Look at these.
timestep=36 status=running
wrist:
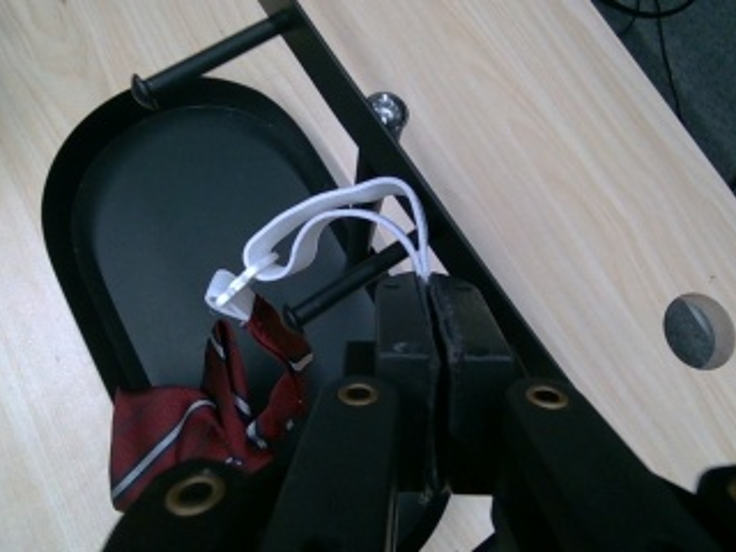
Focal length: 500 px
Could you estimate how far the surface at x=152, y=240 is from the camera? around 11.8 inches
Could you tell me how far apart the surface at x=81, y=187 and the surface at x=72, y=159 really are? around 0.7 inches
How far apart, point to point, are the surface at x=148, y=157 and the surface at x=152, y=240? around 2.1 inches
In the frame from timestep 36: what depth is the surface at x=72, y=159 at around 11.5 inches
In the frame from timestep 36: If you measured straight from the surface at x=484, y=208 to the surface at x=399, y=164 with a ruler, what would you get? around 9.2 inches
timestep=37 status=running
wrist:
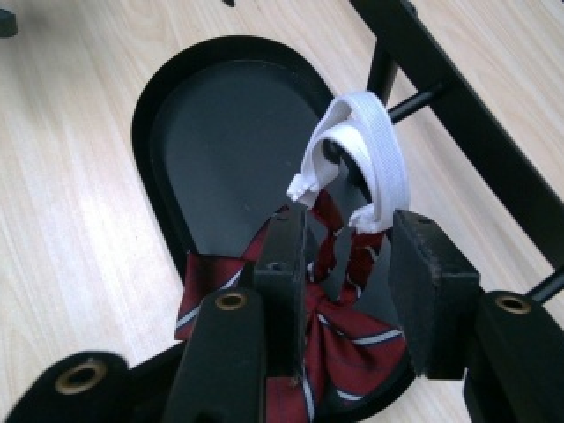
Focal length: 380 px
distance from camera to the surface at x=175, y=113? around 13.0 inches
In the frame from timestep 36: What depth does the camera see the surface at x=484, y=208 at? around 12.8 inches
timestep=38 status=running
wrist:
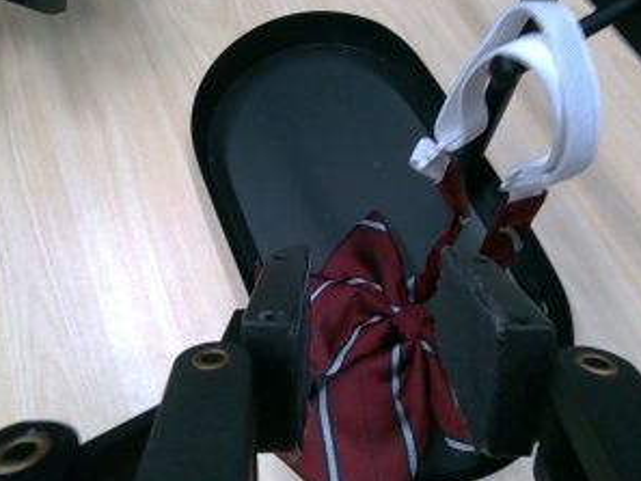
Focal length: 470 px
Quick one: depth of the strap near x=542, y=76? around 4.3 inches
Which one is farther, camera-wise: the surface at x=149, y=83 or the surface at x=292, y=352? the surface at x=149, y=83
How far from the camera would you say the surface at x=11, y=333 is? around 11.4 inches
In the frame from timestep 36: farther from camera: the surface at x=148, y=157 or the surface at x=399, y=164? the surface at x=148, y=157
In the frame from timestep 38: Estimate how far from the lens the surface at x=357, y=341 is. around 9.7 inches
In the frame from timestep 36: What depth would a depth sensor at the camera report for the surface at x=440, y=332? around 3.4 inches
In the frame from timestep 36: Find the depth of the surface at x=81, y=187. around 11.9 inches
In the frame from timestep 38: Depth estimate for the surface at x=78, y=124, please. around 13.3 inches
